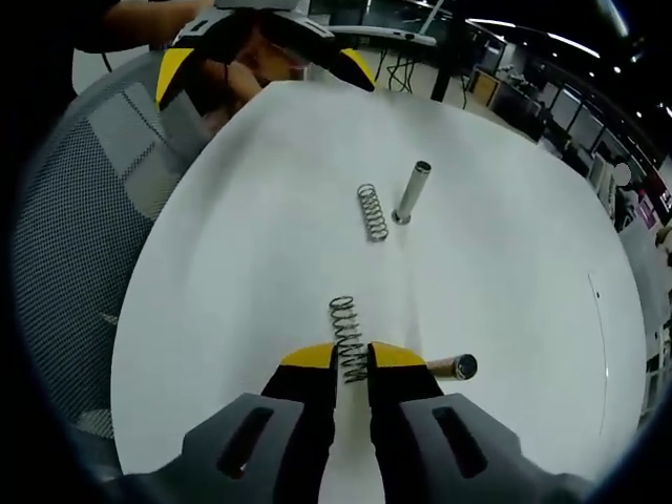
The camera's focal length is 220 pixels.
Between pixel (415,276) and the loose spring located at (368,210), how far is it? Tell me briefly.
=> approx 6.6 cm
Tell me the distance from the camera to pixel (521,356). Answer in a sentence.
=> Its depth is about 12.3 cm.
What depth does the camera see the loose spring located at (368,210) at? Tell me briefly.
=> 18.0 cm from the camera.
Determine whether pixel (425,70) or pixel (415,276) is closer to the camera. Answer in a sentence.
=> Pixel (415,276) sits closer.
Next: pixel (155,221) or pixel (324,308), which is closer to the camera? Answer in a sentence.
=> The nearer one is pixel (324,308).
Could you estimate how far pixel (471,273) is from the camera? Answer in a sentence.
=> It's roughly 16.3 cm from the lens.
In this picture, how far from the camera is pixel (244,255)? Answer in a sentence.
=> It's about 14.9 cm away.
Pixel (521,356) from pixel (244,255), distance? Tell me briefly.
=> 23.5 cm
